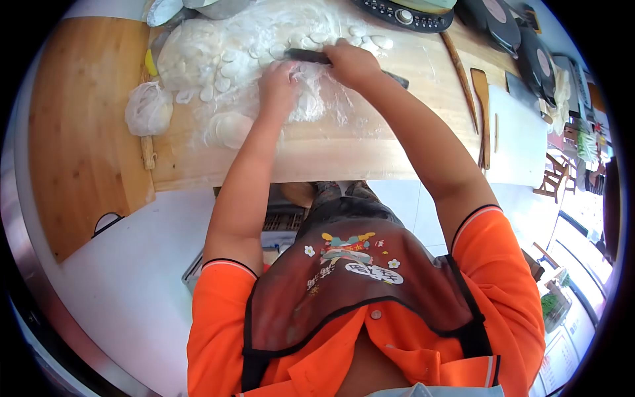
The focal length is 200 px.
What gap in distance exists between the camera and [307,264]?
269 millimetres

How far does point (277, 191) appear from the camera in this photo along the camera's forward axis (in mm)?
1129

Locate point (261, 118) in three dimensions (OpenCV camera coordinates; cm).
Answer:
(-8.2, -15.6, 32.2)

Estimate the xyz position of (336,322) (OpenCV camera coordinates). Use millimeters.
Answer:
(24, 101, 159)

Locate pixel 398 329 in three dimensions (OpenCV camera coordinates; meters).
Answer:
(0.088, 0.119, 0.160)

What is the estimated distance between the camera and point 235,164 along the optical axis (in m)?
0.312

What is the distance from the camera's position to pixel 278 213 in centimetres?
124.5

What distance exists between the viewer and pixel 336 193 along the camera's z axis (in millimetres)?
1090

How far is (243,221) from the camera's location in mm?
283

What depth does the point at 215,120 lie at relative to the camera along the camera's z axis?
0.413 meters

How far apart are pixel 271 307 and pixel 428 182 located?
27.0cm

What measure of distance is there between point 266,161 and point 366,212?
11.25 inches

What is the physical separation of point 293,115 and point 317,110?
0.169ft

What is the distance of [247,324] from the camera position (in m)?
0.179

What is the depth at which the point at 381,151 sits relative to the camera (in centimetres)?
43.0

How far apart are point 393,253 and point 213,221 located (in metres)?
0.271
